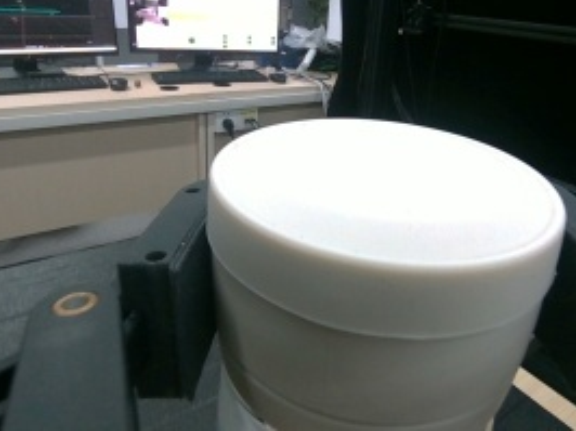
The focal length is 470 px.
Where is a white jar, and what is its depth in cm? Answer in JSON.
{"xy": [380, 269], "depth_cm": 5.8}
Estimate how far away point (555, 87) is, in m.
1.099
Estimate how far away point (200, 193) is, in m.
0.098
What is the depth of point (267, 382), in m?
0.072
